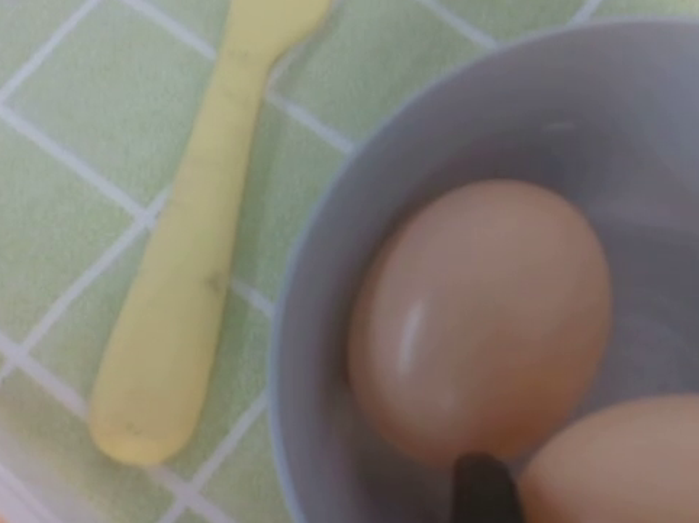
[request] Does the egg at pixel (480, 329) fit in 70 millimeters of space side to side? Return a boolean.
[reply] True
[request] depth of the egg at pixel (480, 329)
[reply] ~145 millimeters
